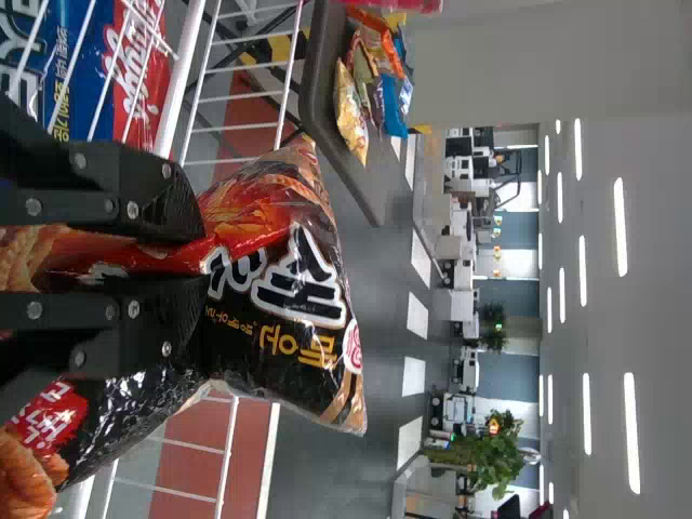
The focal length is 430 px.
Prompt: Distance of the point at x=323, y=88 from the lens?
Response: 1.021 metres.

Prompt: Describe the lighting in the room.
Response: Bright, from white ceiling lights.

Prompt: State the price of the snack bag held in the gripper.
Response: Can't tell from the photo.

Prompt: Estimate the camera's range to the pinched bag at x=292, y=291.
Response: 0.172 metres.

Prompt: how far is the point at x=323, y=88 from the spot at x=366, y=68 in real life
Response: 0.202 metres.

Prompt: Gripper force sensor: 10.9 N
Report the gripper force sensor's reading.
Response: The gripper force sensor reads 10.9 N.

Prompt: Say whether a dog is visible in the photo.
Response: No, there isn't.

